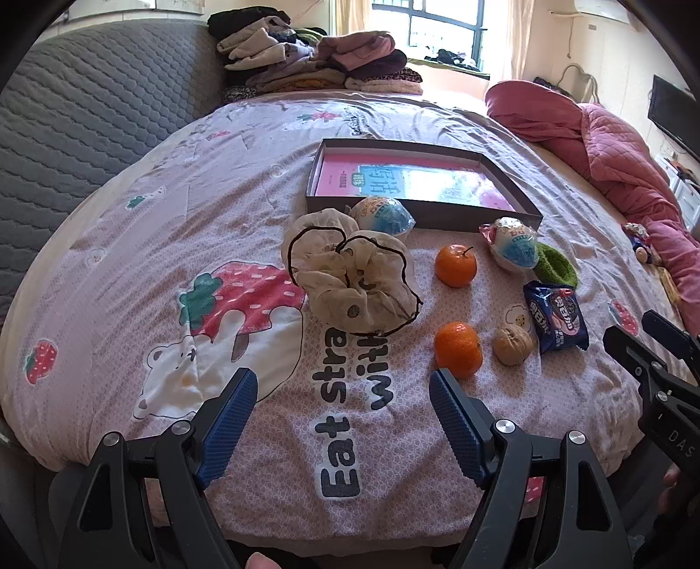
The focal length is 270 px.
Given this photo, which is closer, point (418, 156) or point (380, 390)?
point (380, 390)

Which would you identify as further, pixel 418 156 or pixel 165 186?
pixel 418 156

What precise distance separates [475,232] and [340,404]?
9.97 inches

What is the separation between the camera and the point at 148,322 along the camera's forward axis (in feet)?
0.644

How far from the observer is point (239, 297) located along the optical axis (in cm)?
21.5

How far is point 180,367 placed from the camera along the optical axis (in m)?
0.178

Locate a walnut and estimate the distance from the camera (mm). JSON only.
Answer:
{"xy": [513, 346], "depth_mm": 175}

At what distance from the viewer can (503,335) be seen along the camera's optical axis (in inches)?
7.25

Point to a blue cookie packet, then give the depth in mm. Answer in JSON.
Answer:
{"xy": [557, 316], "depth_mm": 188}

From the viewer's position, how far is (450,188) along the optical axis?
35.6 centimetres

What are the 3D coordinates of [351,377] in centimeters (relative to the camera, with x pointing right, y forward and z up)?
(0.4, 17.9, -5.2)

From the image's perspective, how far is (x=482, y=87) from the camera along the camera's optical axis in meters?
1.957

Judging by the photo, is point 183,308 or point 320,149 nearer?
point 183,308

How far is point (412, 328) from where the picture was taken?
20.4cm

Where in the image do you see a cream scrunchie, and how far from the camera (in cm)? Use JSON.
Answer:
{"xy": [355, 276], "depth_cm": 20.4}

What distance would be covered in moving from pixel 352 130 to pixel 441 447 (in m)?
0.600

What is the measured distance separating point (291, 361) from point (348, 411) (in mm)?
54

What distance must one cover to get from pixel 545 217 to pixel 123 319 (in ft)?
1.854

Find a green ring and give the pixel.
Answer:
[558, 261]

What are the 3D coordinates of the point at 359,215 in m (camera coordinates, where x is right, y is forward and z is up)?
(0.012, 0.235, 0.077)

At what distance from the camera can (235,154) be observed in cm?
43.2

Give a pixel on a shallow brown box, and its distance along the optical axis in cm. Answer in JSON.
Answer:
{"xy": [437, 214], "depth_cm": 27.9}
